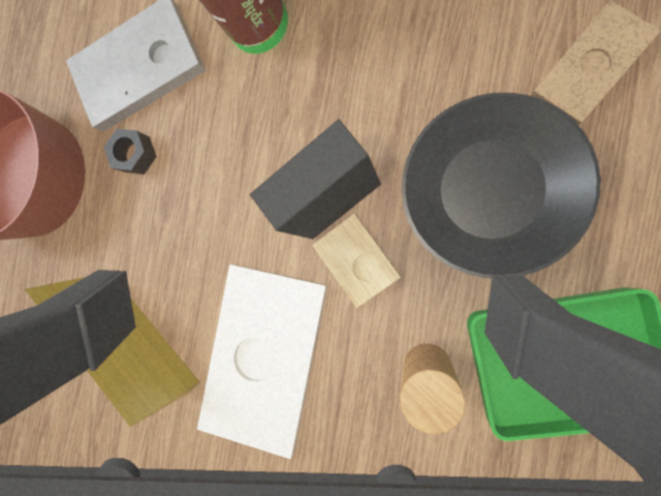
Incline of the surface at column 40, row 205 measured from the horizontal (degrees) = 84
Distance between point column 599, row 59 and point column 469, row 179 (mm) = 133
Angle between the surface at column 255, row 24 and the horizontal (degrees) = 90
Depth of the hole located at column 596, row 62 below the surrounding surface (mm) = 4
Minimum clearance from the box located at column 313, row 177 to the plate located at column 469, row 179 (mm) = 18
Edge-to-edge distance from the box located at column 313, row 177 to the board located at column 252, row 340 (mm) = 38
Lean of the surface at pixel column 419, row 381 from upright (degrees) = 90
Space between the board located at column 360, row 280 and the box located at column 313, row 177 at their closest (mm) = 5
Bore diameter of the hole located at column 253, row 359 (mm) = 40
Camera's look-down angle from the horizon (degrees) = 78
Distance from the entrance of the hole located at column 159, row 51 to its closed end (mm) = 8
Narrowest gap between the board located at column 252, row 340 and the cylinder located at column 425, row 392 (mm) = 78
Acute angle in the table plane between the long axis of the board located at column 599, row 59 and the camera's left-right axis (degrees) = 50
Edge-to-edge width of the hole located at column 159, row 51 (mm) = 23
